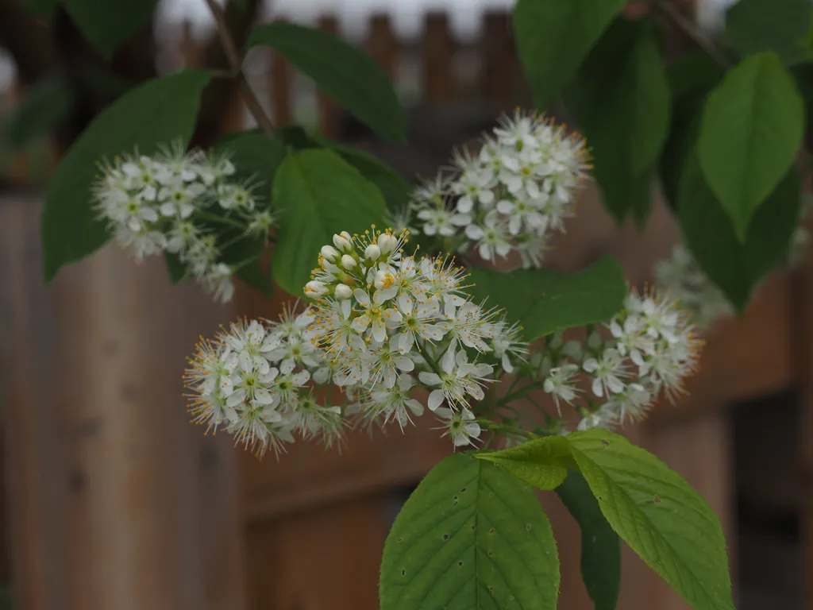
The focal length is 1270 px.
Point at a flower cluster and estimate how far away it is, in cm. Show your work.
Location: (357, 352)
Edges: (191, 391), (518, 328)
Span in the image = √((518 - 191)² + (391 - 328)²) = 333 px
True span ≈ 6.9 cm
Distance = focal length · true span / span in the image = 1270 · 6.9 / 333 = 26.3 cm
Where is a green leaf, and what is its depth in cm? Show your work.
Location: (110, 140)
Edges: (44, 273), (185, 70)
Span in the image = √((185 - 44)² + (273 - 70)²) = 247 px
True span ≈ 6.1 cm
Distance = focal length · true span / span in the image = 1270 · 6.1 / 247 = 31.4 cm
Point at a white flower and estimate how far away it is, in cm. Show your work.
Location: (455, 380)
Edges: (429, 394), (490, 366)
Span in the image = √((490 - 429)² + (394 - 366)²) = 67 px
True span ≈ 1.4 cm
Distance = focal length · true span / span in the image = 1270 · 1.4 / 67 = 26.5 cm
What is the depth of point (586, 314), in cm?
27.1
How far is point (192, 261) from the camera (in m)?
0.308
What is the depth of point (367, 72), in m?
0.330
